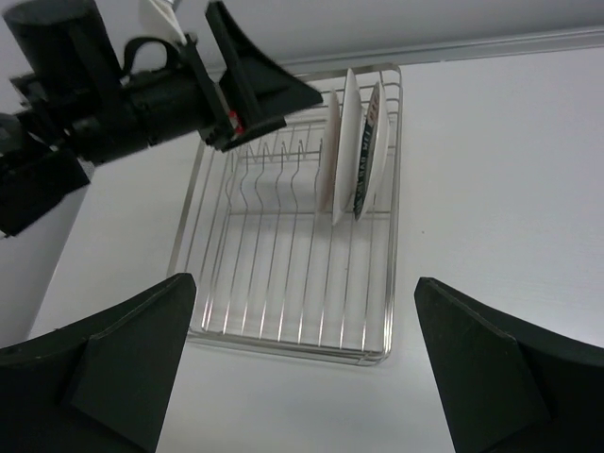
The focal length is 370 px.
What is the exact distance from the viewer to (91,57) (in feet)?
0.821

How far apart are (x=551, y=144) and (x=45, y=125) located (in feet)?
1.915

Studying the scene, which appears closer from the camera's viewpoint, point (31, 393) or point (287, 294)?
point (31, 393)

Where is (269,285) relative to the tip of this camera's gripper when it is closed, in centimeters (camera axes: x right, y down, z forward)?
(-5.9, 6.3, 43.0)

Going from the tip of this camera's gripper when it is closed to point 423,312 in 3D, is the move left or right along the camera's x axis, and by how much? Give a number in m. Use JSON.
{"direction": "right", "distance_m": 0.046}

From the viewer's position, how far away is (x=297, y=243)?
589 mm

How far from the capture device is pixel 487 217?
0.506 metres

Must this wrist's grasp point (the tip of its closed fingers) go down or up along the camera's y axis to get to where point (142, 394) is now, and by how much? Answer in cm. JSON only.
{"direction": "down", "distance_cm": 2.5}

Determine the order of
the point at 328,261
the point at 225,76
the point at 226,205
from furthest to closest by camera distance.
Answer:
the point at 226,205 > the point at 328,261 > the point at 225,76

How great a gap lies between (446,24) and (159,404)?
2.289 ft

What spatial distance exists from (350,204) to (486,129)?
0.233 meters

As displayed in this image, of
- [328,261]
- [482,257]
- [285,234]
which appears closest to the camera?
[482,257]

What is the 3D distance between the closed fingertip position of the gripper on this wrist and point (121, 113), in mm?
225

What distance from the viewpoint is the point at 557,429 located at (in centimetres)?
6.6

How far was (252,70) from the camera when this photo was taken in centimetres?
31.2

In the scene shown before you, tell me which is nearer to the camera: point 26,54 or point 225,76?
point 26,54

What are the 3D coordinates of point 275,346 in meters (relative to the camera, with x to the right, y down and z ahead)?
(-0.049, 0.167, 0.537)

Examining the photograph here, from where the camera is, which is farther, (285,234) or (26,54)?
(285,234)

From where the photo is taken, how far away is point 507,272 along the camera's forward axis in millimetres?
472

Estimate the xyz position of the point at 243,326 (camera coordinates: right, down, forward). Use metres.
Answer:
(-0.099, 0.145, 0.568)

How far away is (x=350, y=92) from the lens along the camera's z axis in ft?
1.376

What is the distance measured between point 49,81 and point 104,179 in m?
0.614

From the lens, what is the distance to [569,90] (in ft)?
1.745

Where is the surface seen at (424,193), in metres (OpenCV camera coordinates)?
(0.170, -0.055, 0.549)

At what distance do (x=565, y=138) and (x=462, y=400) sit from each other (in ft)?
1.774

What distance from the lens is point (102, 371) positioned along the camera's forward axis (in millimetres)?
83

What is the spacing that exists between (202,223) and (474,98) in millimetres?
499
